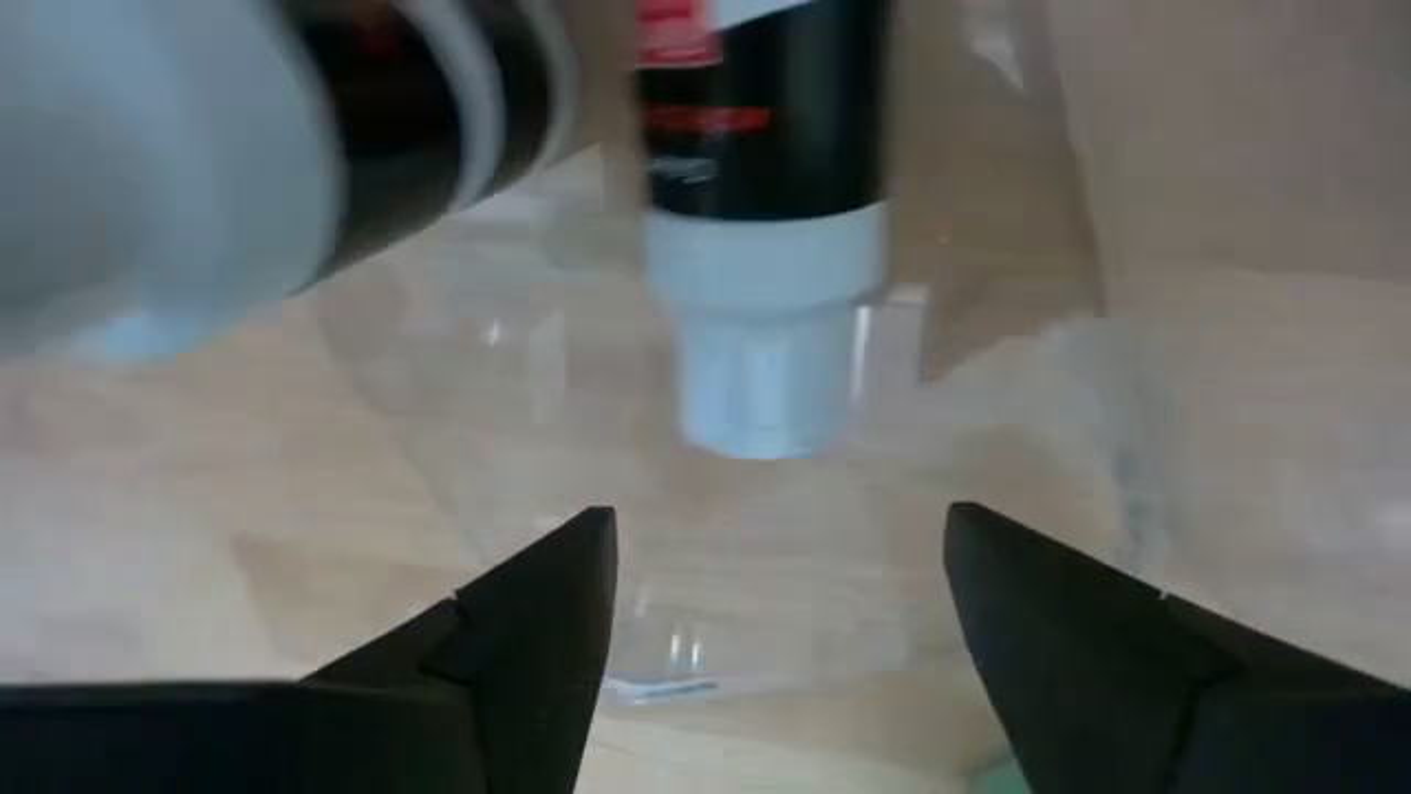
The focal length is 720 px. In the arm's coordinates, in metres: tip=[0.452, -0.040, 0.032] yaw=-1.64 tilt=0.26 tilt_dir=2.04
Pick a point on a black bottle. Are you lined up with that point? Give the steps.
Black bottle: at (761, 133)
Going straight down, the gripper lands at: (801, 434)
Error right in the picture ≈ -0.002 m
Error up in the picture ≈ 0.058 m
Picture right, in the arm's axes = (cos(yaw), sin(yaw)) = (cos(-1.64), sin(-1.64)) = (-0.069, -0.998)
Picture up, in the arm's axes = (-sin(yaw), cos(yaw)) = (0.998, -0.069)
Move = error right × picture right + error up × picture up = -0.002 × (-0.069, -0.998) + 0.058 × (0.998, -0.069) = (0.058, -0.002) m
Target = tip + move = (0.452, -0.040) + (0.058, -0.002) = (0.510, -0.042) m
Distance to move = √(0.058² + (-0.002)²) = 0.058 m
Lined up (within 0.02 m)? 0.058 ≥ 0.02, so no
